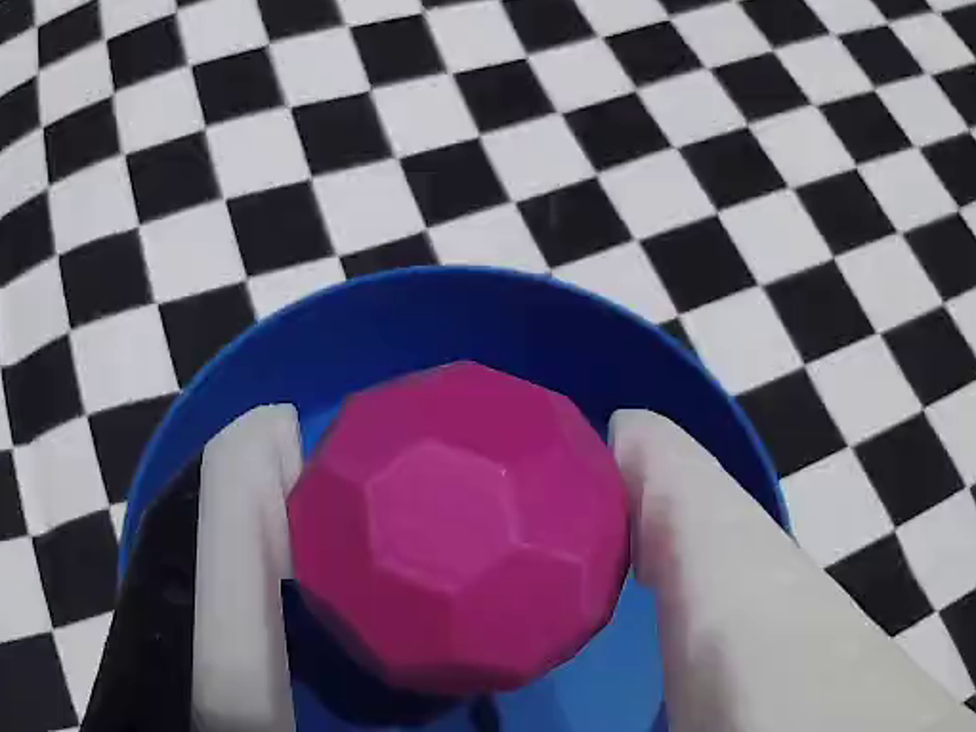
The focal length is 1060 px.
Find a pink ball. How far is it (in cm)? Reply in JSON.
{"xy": [461, 501], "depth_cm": 9.8}
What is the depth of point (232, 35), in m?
0.24
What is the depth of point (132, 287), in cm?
20.7
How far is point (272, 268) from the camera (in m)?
0.21
